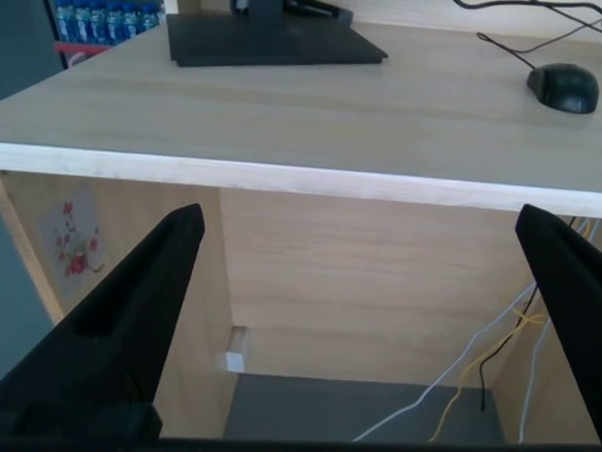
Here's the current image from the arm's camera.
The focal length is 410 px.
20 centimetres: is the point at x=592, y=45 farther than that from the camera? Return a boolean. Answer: true
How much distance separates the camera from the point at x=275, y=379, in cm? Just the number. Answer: 108.5
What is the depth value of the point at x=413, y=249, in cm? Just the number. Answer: 80.2
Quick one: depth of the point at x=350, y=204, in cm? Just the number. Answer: 75.3
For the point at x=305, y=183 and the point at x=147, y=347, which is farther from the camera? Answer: point at x=305, y=183
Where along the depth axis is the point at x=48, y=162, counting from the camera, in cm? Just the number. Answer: 25.7
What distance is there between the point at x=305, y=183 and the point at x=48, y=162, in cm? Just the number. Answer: 15.5
